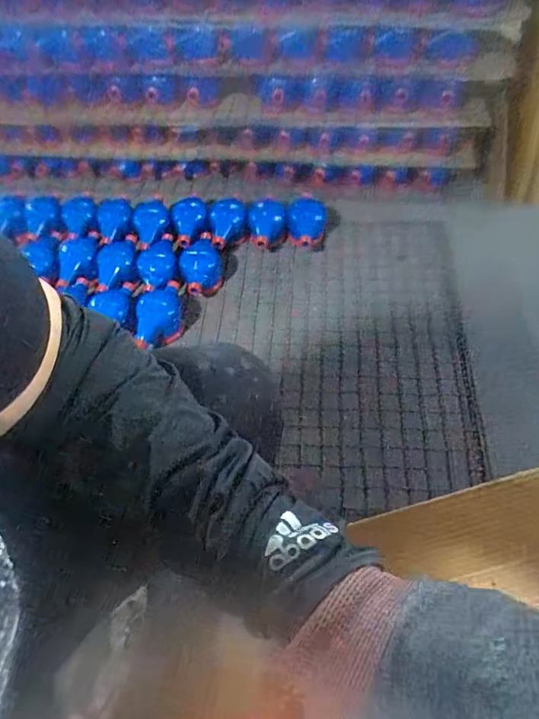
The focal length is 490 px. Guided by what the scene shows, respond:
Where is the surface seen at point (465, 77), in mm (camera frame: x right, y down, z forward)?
(366, -527, 908)

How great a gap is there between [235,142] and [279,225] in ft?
0.868

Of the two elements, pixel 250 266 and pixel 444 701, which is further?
pixel 250 266

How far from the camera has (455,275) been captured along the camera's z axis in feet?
3.437

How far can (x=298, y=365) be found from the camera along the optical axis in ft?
3.052

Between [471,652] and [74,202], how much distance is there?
1163mm

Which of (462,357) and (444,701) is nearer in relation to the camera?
(444,701)

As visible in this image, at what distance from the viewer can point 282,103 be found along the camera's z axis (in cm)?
100.7

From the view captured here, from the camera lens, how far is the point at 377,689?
18.8 cm

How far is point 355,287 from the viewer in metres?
1.030

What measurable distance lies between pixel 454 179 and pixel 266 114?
453 mm

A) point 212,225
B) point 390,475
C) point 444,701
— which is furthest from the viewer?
point 212,225

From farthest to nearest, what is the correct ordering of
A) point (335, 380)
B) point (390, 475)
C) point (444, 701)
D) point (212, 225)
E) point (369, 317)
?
point (212, 225) → point (369, 317) → point (335, 380) → point (390, 475) → point (444, 701)

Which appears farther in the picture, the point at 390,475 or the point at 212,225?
the point at 212,225

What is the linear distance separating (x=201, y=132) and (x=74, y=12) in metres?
0.317

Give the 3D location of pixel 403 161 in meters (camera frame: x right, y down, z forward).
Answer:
(0.305, -0.451, 1.111)

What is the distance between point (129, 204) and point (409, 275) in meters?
0.649

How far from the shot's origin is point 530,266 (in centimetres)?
100.3

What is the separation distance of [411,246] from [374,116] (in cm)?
28.1

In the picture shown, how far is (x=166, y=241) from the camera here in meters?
1.018

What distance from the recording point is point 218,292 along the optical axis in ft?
3.356

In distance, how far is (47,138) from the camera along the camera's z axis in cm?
119.3

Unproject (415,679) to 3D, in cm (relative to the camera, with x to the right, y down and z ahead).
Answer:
(5.4, 11.9, 18.1)
